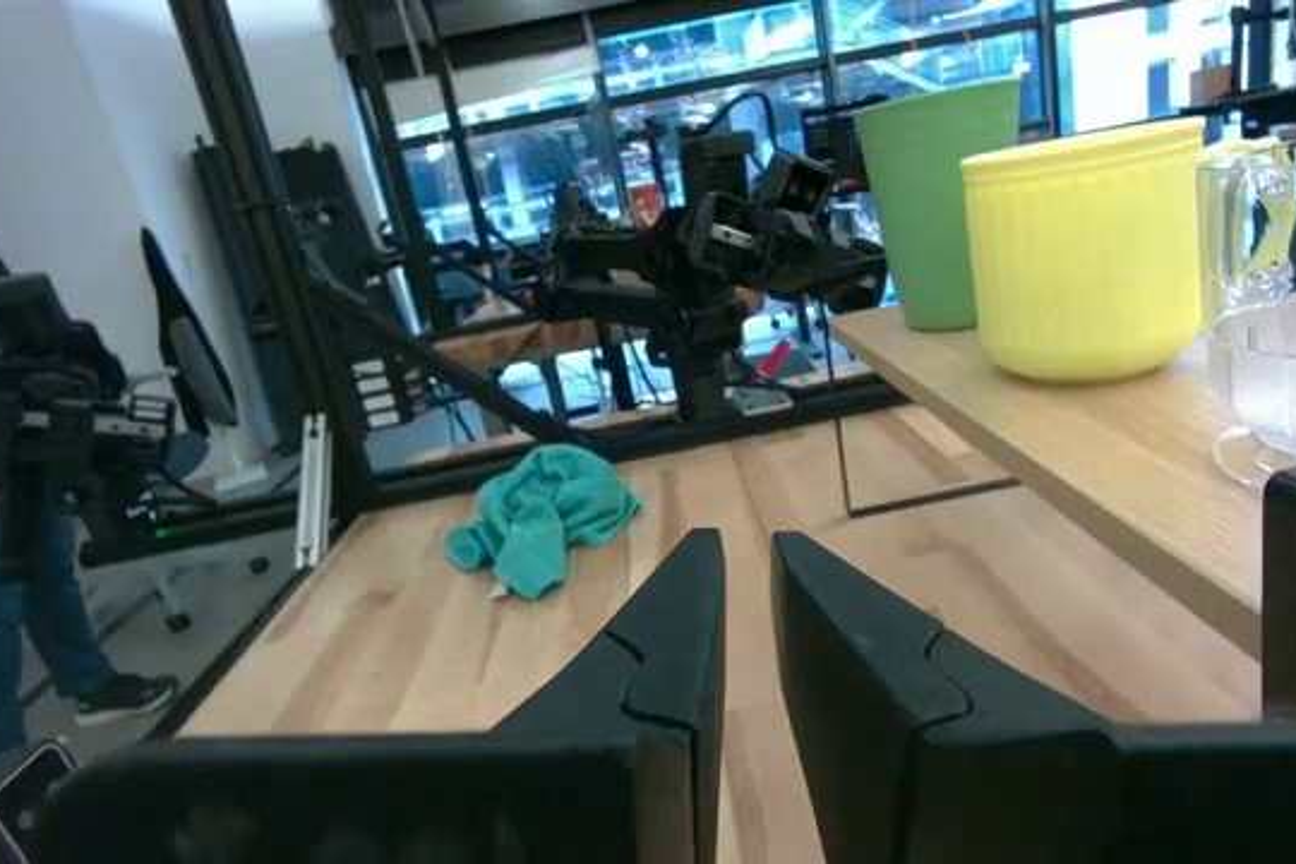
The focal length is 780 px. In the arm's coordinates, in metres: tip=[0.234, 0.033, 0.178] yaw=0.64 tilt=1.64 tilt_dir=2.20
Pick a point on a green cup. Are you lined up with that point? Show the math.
Green cup: at (925, 130)
Where the gripper would land if lowered vertically: below the picture
Error right in the picture ≈ 0.119 m
Error up in the picture ≈ 0.319 m
Picture right, in the arm's axes = (cos(yaw), sin(yaw)) = (cos(0.64), sin(0.64)) = (0.802, 0.597)
Picture up, in the arm's axes = (-sin(yaw), cos(yaw)) = (-0.597, 0.802)
Move = error right × picture right + error up × picture up = 0.119 × (0.802, 0.597) + 0.319 × (-0.597, 0.802) = (-0.095, 0.327) m
Goal = tip + move = (0.234, 0.033) + (-0.095, 0.327) = (0.139, 0.360) m
Distance to move = √((-0.095)² + 0.327²) = 0.341 m
Lined up (within 0.02 m)? 0.341 ≥ 0.02, so no
